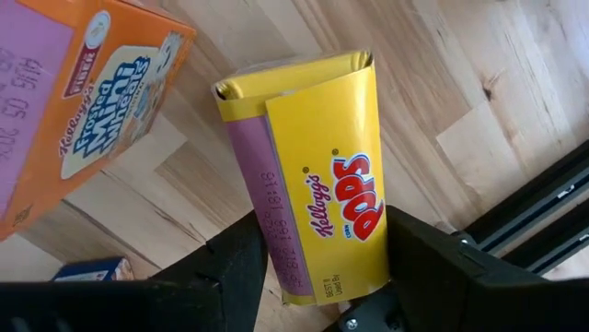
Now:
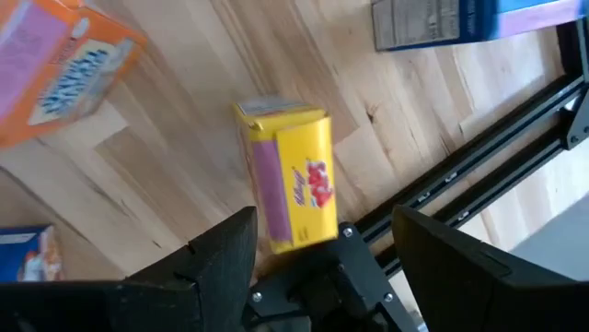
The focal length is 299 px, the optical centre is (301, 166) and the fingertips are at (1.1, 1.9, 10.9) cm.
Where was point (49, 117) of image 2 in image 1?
[90, 160]
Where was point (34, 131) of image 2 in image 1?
[76, 180]
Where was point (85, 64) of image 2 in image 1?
[121, 81]
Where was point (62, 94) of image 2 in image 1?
[99, 128]
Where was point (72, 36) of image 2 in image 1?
[87, 46]
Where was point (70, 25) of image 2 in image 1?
[78, 29]
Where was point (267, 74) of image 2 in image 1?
[345, 47]
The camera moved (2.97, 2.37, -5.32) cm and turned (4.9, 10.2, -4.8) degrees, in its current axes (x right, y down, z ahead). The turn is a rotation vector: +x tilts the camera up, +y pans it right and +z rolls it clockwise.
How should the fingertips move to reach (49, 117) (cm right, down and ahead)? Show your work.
In image 1: (90, 160)
Lens distortion: small
With the camera's turn undone = (90, 160) rotated by (-4.9, -10.2, 4.8) degrees = (-2, 164)
Disparity in x = -2 - 49 = -51 px
Pixels from centre = -2 - 301 = -303 px
Depth = (focal length × move right - pixels from centre × move ahead) / disparity = (299 × 2.97 - (-303) × (-5.32)) / (-51) = (888.03 - 1611.96) / (-51) = -723.93 / (-51) = 14.2 cm
Right of the camera ≈ -12.1 cm
Down from the camera ≈ -2.4 cm
From the fingertips = (right, down, depth) - fingertips = (-12.1, -2.4, 14.2) - (1.1, 1.9, 10.9) = (-13.2, -4.3, 3.3) cm
Would the fingertips close on that exact spot? no
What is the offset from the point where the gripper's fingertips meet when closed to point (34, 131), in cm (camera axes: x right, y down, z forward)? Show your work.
In image 1: (76, 180)
Lens distortion: small
With the camera's turn undone = (76, 180) rotated by (-4.9, -10.2, 4.8) degrees = (-25, 186)
Disparity in x = -25 - 34 = -59 px
Pixels from centre = -25 - 301 = -326 px
Depth = (focal length × move right - pixels from centre × move ahead) / disparity = (299 × 2.97 - (-326) × (-5.32)) / (-59) = (888.03 - 1734.32) / (-59) = -846.29 / (-59) = 14.3 cm
Right of the camera = (x - centre x) × depth / focal length = (34 - 301) × 14.3 / 299 = -12.8 cm
Down from the camera = (y - centre y) × depth / focal length = (131 - 166) × 14.3 / 299 = -1.7 cm
From the fingertips = (right, down, depth) - fingertips = (-12.8, -1.7, 14.3) - (1.1, 1.9, 10.9) = (-13.9, -3.6, 3.4) cm
Would the fingertips close on that exact spot? no
